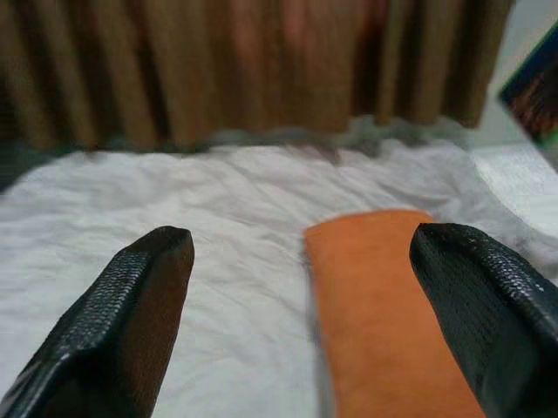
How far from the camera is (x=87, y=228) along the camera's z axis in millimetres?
711

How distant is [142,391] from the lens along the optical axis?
6.7 centimetres

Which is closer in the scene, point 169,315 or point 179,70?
point 169,315

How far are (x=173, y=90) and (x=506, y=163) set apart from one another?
0.925 m

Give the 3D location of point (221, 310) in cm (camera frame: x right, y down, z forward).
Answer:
(-8.8, 14.9, 51.6)

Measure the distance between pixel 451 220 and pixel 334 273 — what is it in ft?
1.061

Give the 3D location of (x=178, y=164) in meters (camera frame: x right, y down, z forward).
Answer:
(-0.274, -0.119, 0.935)

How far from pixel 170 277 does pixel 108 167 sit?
0.955 meters

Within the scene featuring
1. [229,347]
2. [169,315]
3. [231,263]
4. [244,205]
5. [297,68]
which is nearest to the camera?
[169,315]

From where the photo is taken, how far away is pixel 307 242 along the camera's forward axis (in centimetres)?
61.0

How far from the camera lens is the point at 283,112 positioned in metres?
0.967

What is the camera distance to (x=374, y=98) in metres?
0.944

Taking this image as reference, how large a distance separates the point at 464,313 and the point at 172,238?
0.070 meters

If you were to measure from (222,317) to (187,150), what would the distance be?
61.1 cm

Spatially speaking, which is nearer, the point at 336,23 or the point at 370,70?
the point at 336,23

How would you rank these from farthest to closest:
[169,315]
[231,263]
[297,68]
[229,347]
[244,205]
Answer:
[297,68] > [244,205] > [231,263] > [229,347] > [169,315]

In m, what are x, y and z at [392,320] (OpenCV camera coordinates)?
(0.109, 0.109, 0.342)

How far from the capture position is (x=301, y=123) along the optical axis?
957mm

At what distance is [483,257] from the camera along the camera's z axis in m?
0.071

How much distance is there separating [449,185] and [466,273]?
0.823 meters

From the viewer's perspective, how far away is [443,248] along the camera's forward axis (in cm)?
8.4

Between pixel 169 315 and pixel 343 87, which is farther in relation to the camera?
pixel 343 87

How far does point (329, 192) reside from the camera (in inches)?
32.44
